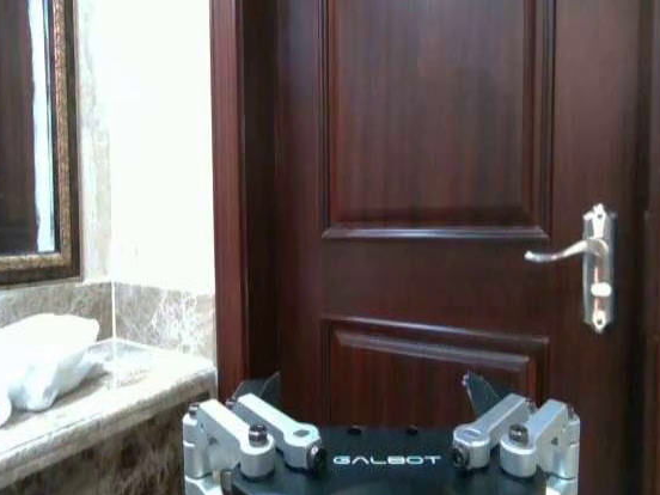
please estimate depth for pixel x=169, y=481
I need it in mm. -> 803 mm
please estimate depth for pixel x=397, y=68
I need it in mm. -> 755 mm
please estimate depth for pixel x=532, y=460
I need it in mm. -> 117 mm
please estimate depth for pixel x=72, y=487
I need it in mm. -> 639 mm
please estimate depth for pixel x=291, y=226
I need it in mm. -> 893 mm
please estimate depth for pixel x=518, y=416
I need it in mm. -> 138 mm
